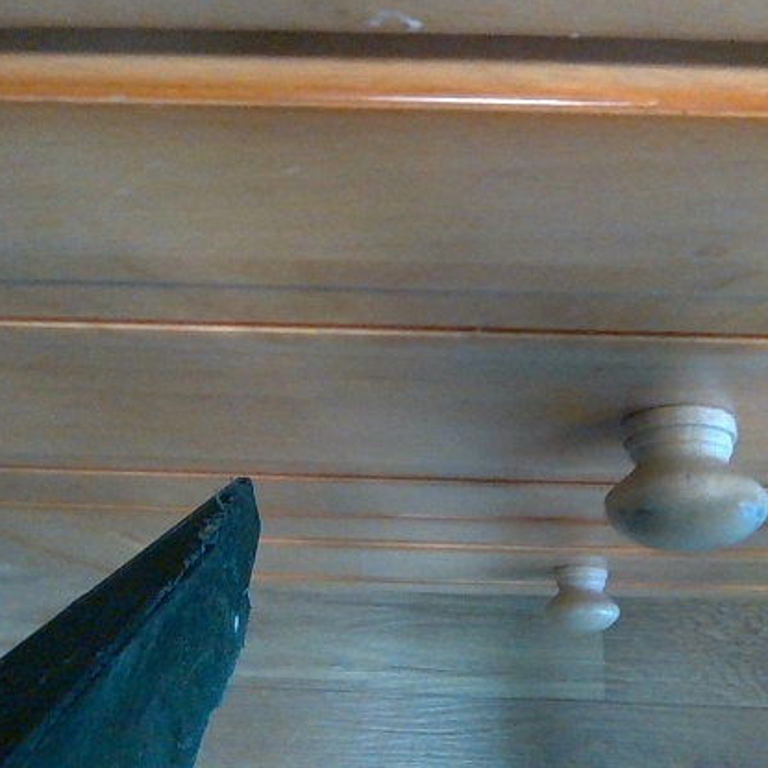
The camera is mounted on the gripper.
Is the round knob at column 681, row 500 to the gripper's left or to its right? right
